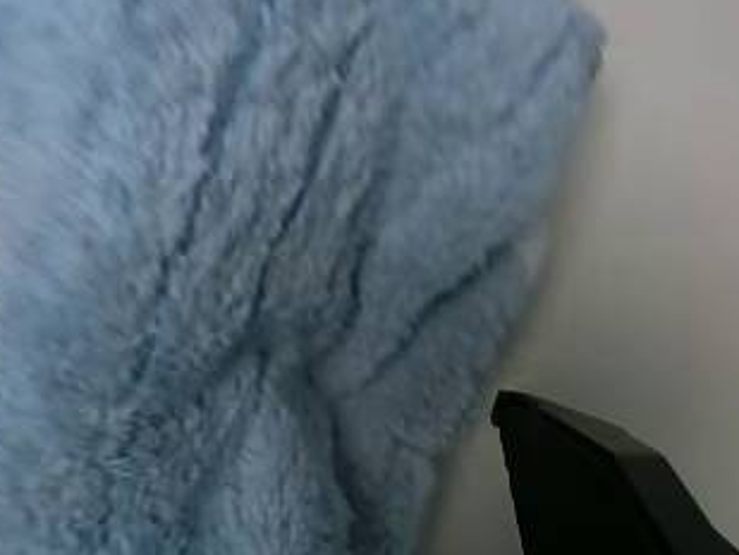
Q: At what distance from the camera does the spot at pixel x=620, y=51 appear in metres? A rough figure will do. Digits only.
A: 0.17
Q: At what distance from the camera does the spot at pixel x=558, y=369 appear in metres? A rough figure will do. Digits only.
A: 0.16
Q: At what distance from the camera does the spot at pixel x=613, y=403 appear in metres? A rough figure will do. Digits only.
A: 0.15
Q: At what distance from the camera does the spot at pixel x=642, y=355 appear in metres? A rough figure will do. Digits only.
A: 0.16
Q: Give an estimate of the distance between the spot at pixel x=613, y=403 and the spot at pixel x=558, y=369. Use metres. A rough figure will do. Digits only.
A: 0.01
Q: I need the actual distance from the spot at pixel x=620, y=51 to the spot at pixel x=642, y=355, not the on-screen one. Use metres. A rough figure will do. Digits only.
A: 0.05
